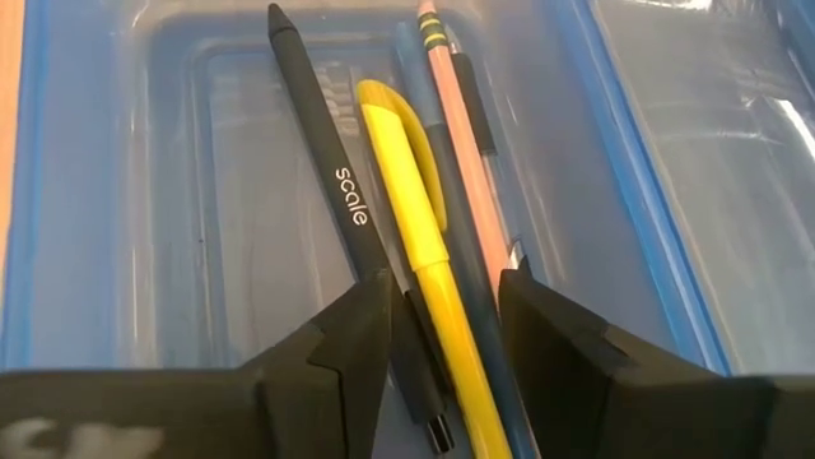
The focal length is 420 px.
Q1. How much up or down, in gripper terms, separates the jaws' aim from the pinkish pencil (inches)? A rough figure will do. Don't use digits.
A1. One inch up

Q2. Operator question: is the pinkish pencil to the gripper's left in this view? Return a boolean.
A2. False

Q3. does the gripper need to shift right to line up with the yellow pen at (400, 142)
Return a boolean.
A3. False

Q4. Say whether the black pen at (414, 371) is less than 2 inches from the pincer tips. Return a boolean.
A4. True

